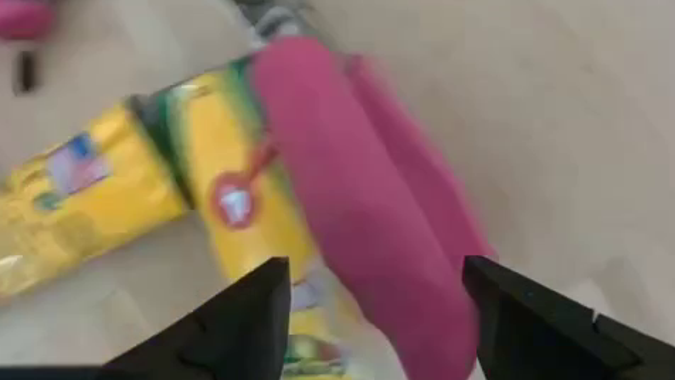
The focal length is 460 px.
To reach the yellow box @ column 60, row 207, the pink handles would have to move horizontally in the image, toward the left.
Toward the yellow box @ column 60, row 207, the pink handles must move in the image in this vertical direction: up.
